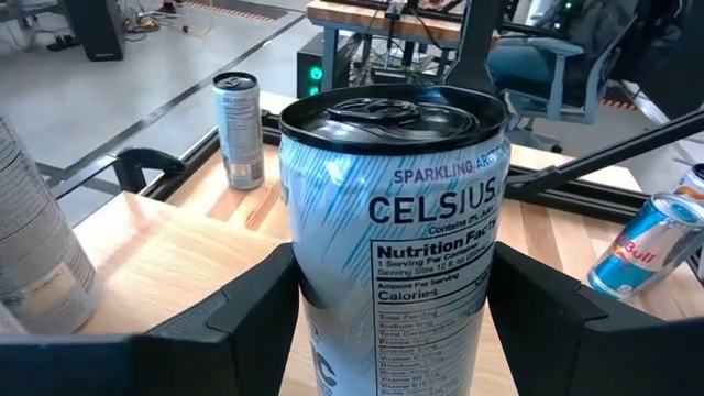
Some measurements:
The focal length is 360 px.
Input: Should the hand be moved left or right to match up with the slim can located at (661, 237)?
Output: Right, no doubt.
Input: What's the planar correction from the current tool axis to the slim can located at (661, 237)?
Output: It's 31.2 cm to the right and 10.7 cm down in the gripper's frame.
